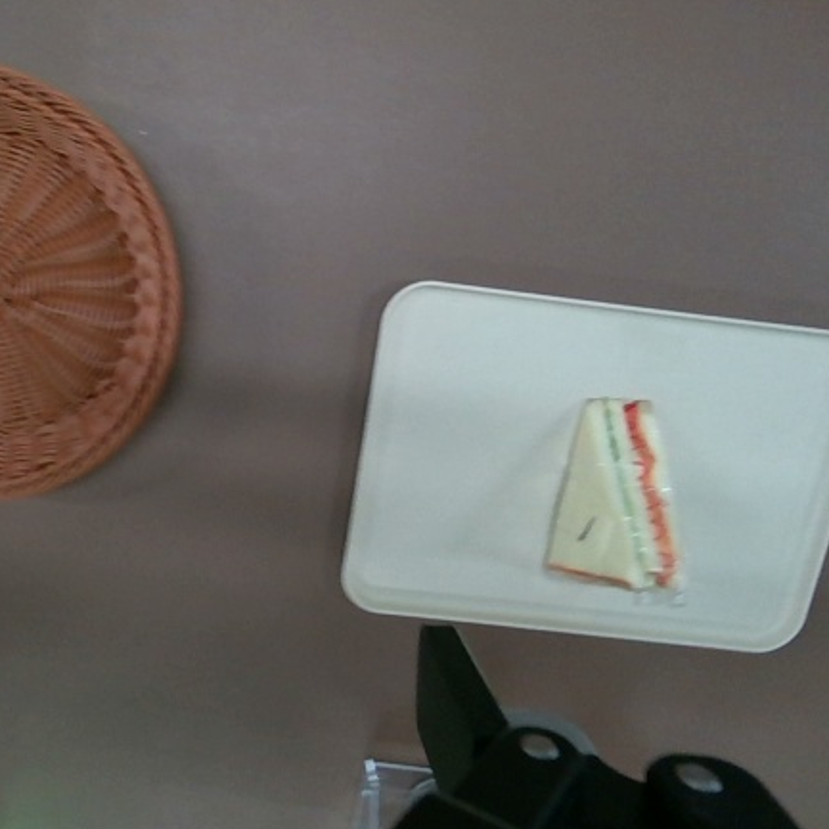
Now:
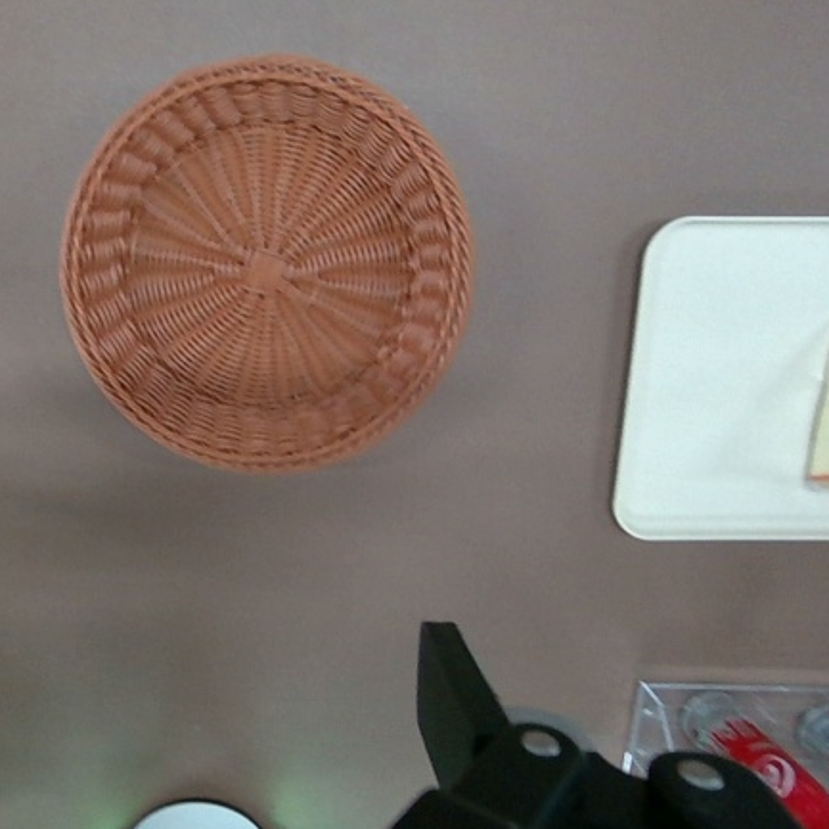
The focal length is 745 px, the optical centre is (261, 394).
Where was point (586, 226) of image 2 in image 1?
[327, 279]
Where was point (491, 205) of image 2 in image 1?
[228, 246]
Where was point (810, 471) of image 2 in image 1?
[548, 560]
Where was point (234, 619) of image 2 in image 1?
out of view
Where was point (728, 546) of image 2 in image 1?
[463, 627]
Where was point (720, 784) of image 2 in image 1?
on the gripper
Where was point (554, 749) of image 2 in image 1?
on the gripper
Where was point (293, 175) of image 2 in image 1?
[16, 190]
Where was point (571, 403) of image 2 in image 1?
[305, 460]
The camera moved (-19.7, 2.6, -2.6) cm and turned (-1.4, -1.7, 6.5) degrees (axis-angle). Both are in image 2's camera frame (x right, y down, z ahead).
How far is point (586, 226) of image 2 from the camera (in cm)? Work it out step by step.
In image 1: (327, 279)
Lens distortion: small
Without the rotation = (327, 279) rotated by (1.4, 1.7, -6.5) degrees = (335, 252)
Disparity in x = 335 − 586 = -251 px
Pixels from centre = 335 − 261 = 74 px
Depth = (focal length × move right − pixels from centre × move ahead) / disparity = (745 × (-19.7) − 74 × (-2.6)) / (-251) = (-14676.5 − (-192.4)) / (-251) = -14484.1 / (-251) = 57.7 cm
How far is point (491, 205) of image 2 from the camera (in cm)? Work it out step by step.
In image 1: (228, 246)
Lens distortion: small
Without the rotation = (228, 246) rotated by (1.4, 1.7, -6.5) degrees = (232, 231)
Disparity in x = 232 − 491 = -259 px
Pixels from centre = 232 − 261 = -29 px
Depth = (focal length × move right − pixels from centre × move ahead) / disparity = (745 × (-19.7) − (-29) × (-2.6)) / (-259) = (-14676.5 − 75.4) / (-259) = -14751.9 / (-259) = 57.0 cm
